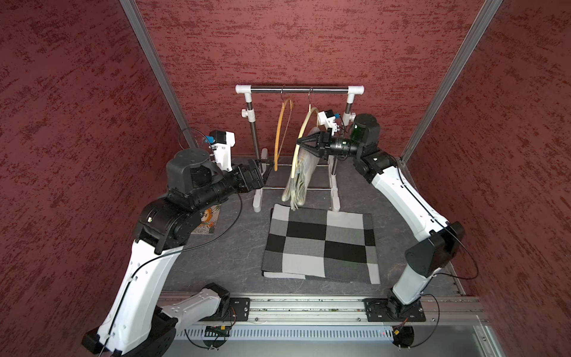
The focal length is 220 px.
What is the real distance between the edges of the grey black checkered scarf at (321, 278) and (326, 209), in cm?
29.7
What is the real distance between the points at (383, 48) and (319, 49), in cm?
24.5
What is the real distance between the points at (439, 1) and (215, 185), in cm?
92.5
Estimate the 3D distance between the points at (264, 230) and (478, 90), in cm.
98.8
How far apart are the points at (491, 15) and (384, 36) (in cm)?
33.8
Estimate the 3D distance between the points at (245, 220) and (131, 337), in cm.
63.8
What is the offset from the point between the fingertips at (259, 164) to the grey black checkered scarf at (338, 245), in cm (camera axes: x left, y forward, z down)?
-27.6, 33.8, 31.9
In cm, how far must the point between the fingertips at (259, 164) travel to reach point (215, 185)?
15.0
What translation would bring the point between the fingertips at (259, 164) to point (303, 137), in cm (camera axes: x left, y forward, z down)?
-11.8, 9.5, -8.8
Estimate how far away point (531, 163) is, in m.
0.609
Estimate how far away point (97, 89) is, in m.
0.619
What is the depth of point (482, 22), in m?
0.740
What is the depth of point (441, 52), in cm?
84.0
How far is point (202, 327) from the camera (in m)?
0.724
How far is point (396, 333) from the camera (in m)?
0.717
